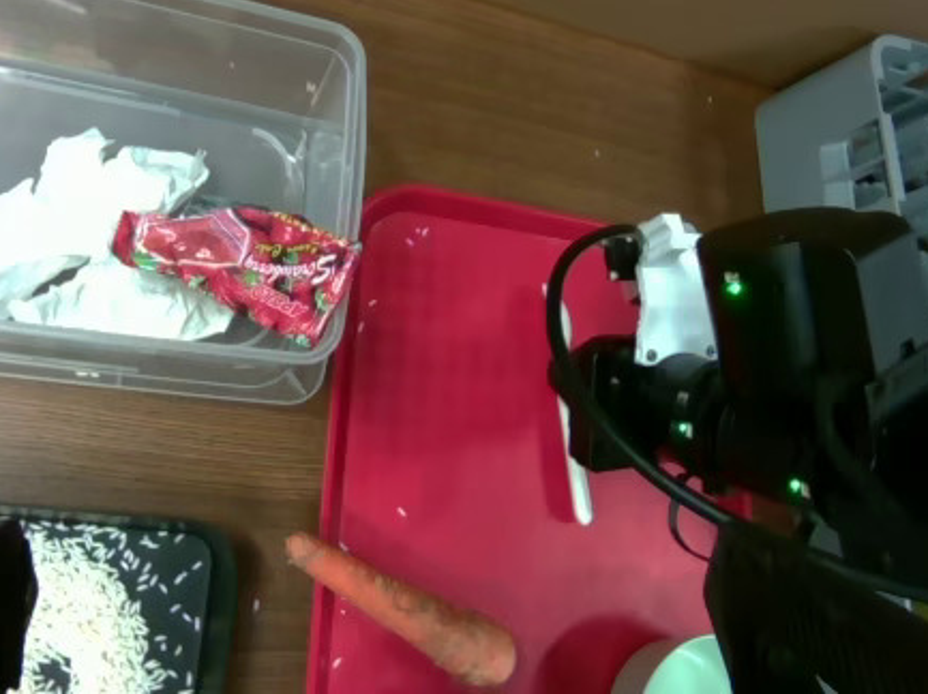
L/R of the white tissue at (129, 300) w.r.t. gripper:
Left
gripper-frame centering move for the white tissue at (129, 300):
13.6 cm left, then 9.2 cm down
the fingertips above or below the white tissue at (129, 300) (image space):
Below
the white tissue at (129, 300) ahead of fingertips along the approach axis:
27.6 cm
